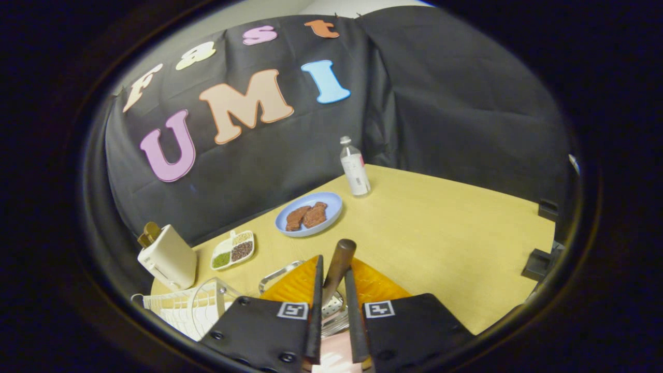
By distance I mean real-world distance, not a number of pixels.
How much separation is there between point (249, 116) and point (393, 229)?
756 millimetres

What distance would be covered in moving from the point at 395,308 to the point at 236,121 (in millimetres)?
830

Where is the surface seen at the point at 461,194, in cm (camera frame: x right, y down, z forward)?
(33.3, 0.2, 35.9)

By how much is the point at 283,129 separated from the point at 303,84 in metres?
0.30

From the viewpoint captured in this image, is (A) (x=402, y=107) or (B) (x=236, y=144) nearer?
(B) (x=236, y=144)

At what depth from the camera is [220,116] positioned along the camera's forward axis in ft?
1.79

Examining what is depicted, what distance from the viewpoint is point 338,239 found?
37.5 centimetres

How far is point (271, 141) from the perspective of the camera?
2.299ft

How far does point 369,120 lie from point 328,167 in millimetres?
386

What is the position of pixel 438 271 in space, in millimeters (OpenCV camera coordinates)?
(168, 146, 212)

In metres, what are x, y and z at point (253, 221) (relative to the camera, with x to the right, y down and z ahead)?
(-0.310, 0.121, 0.577)

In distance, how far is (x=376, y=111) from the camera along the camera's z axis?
0.87m

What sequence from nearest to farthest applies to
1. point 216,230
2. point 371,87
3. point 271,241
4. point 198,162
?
point 271,241
point 198,162
point 216,230
point 371,87

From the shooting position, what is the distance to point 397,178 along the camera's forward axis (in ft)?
1.86

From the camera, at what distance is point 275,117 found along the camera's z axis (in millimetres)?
679

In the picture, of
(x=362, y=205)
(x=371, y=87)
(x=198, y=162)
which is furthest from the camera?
(x=371, y=87)

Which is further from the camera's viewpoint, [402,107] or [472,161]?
[402,107]

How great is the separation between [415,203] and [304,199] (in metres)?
0.36

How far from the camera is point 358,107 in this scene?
79.2 cm

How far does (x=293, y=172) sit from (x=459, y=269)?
760mm

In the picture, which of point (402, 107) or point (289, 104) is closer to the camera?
point (289, 104)

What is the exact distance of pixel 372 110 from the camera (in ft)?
2.79

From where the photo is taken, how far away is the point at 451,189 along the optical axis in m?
0.39
